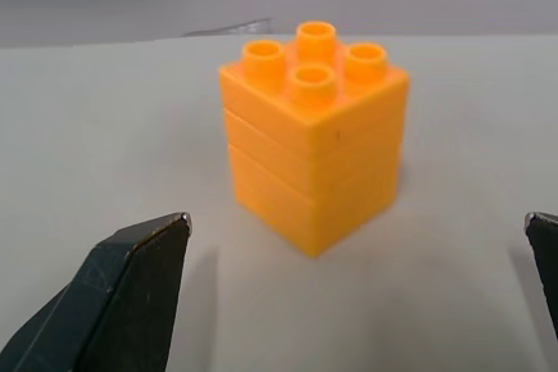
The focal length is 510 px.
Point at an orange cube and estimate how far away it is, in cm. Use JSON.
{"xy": [313, 134], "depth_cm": 10.2}
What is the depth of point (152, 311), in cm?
8.2
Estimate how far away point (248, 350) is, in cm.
10.1
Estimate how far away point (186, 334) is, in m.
0.104
